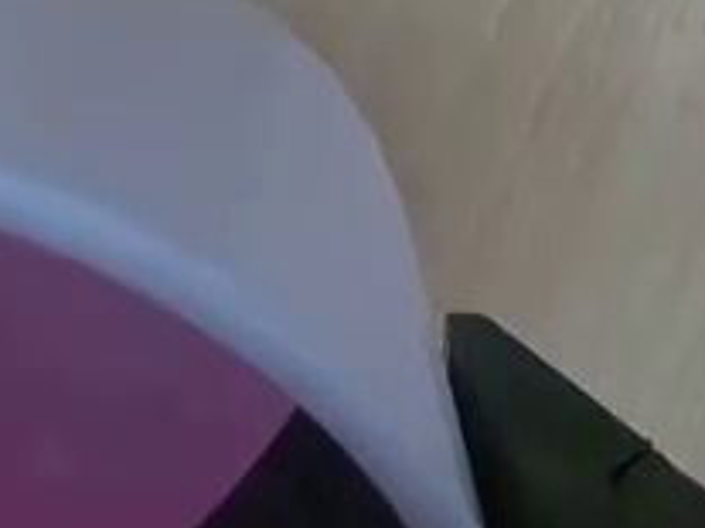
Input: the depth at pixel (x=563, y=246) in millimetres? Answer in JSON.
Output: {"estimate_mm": 197}
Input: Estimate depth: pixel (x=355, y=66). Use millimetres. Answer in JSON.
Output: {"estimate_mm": 189}
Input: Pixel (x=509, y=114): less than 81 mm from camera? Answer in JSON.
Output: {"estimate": false}
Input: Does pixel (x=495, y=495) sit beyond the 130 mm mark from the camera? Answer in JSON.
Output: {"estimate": false}
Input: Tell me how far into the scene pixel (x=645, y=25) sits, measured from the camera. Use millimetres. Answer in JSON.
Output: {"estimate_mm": 183}
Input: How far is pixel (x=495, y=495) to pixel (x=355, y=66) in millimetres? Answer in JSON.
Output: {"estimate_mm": 121}
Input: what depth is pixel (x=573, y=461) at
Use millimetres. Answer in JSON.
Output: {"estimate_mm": 76}
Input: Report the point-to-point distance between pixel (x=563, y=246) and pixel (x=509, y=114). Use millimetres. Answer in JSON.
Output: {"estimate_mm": 26}
